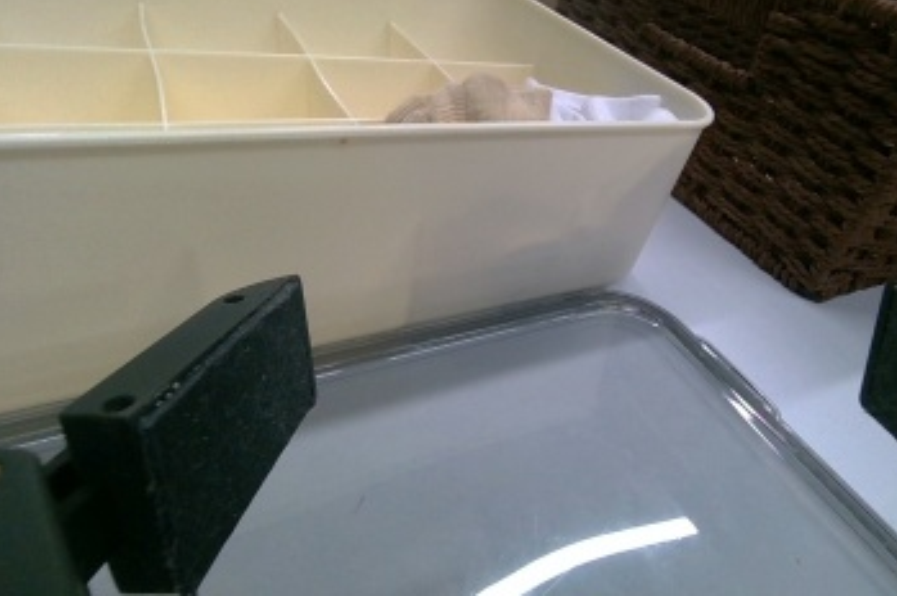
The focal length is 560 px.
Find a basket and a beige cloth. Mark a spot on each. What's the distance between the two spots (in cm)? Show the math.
Basket: pixel (880, 165), depth ≈ 22.2 cm
Beige cloth: pixel (479, 101), depth ≈ 17.5 cm
Gap in the image plane ≈ 15.7 cm
Depth gap = 22.2 − 17.5 = 4.7 cm
Straight-line distance = √(gap in the image plane² + depth gap²) = √(15.7² + 4.7²) = 16.4 cm
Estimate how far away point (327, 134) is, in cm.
12.6
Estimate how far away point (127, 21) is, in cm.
24.5
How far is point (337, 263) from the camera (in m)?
0.153
